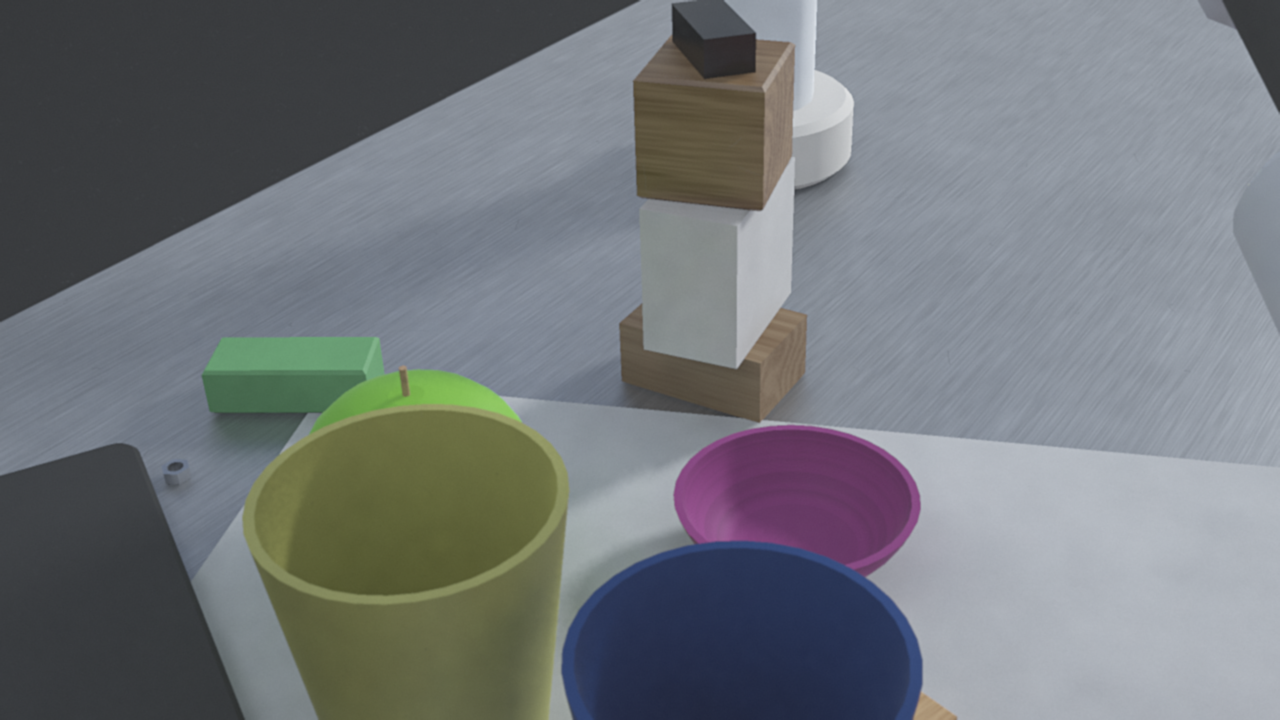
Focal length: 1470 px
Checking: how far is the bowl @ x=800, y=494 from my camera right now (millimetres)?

528

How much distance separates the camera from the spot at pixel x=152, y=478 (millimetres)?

560

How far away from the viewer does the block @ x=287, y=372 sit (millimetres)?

582

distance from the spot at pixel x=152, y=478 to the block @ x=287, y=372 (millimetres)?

65

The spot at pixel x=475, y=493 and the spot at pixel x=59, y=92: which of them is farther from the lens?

spot at pixel x=59, y=92

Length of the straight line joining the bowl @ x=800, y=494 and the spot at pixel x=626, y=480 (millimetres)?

66

